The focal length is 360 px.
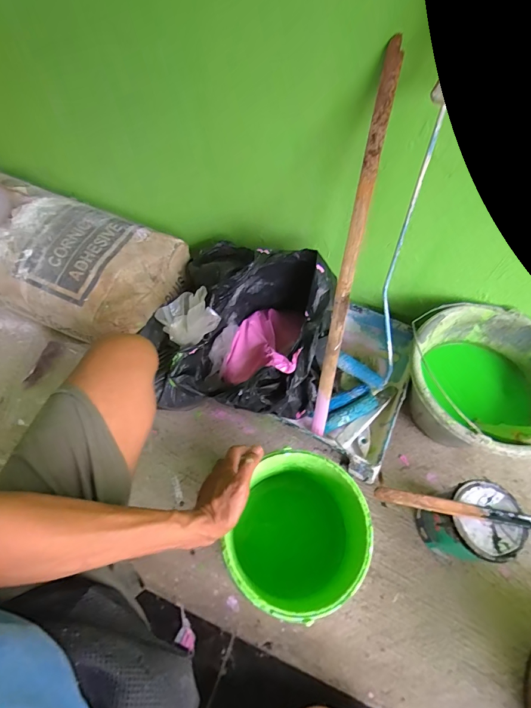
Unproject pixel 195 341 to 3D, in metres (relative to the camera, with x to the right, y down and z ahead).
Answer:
(-0.115, -0.021, 0.602)

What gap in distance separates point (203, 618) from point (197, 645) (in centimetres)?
3.4

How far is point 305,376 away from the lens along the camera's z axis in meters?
0.594

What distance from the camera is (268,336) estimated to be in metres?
0.689

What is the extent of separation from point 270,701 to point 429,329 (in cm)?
61.0

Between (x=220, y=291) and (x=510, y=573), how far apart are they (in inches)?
25.80

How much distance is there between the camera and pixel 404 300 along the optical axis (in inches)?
27.02

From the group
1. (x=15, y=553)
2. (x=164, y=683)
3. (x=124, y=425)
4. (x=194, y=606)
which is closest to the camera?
(x=15, y=553)

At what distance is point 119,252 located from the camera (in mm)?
700

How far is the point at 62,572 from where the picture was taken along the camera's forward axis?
0.319m

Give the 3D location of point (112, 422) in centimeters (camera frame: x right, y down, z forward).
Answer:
(-18.5, 8.3, 43.9)

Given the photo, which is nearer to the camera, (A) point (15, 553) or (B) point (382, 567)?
(A) point (15, 553)

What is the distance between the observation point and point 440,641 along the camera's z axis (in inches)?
21.56

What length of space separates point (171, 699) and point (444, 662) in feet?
1.449

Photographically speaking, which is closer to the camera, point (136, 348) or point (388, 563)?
point (136, 348)

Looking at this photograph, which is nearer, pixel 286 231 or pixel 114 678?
pixel 114 678

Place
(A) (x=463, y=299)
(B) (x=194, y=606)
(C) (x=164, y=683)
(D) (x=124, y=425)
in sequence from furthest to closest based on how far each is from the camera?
(A) (x=463, y=299) > (B) (x=194, y=606) > (D) (x=124, y=425) > (C) (x=164, y=683)

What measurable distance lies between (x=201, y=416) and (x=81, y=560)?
39.1 cm

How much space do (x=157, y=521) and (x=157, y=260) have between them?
50.9cm

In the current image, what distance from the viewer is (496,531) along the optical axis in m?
0.502

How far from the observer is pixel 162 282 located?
0.711 m

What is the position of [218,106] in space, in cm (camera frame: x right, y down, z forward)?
(-8.3, -43.1, 63.3)

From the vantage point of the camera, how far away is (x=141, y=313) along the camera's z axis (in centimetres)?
66.8
